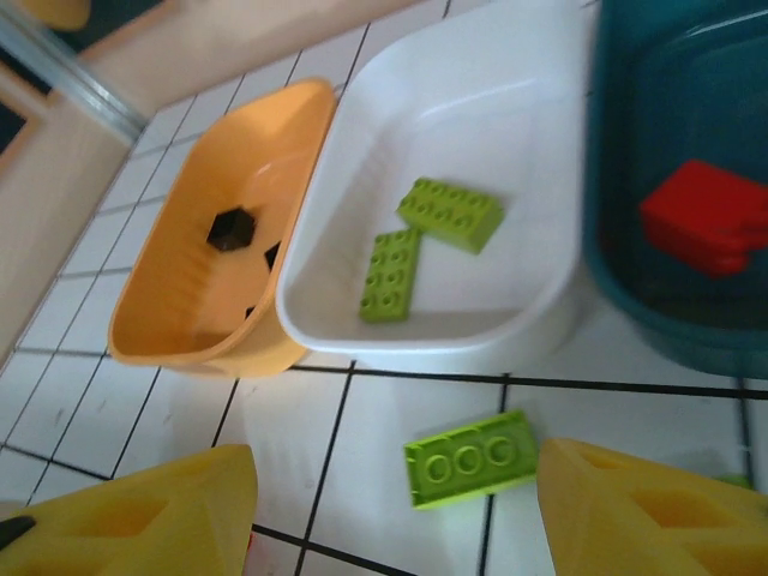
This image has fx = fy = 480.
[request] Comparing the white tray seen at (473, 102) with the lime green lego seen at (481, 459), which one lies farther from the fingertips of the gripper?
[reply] the white tray
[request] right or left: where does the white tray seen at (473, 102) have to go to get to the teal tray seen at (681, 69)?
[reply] right
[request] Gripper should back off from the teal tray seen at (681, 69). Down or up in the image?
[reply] down
